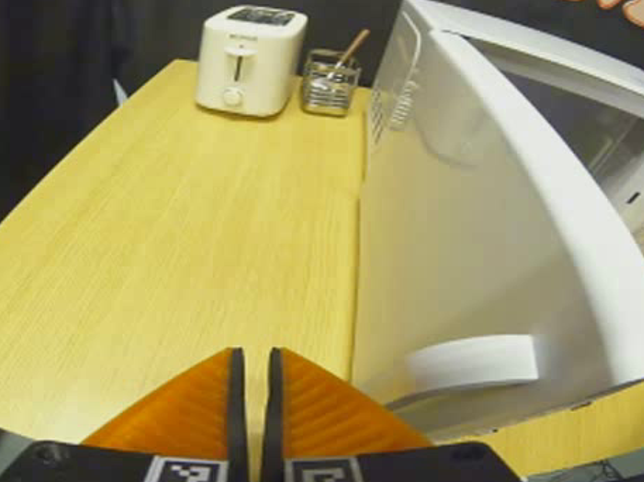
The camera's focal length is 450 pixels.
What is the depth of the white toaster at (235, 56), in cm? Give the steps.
Physical size ≈ 12.5 cm
Opposite edges: (201, 51), (295, 67)
Size in the image = √((295 - 201)² + (67 - 51)²) = 95 px
Depth = focal length · physical size / size in the image = 450 · 12.5 / 95 = 59.2 cm
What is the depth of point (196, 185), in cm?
47.3
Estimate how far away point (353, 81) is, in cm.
63.9
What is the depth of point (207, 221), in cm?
42.8
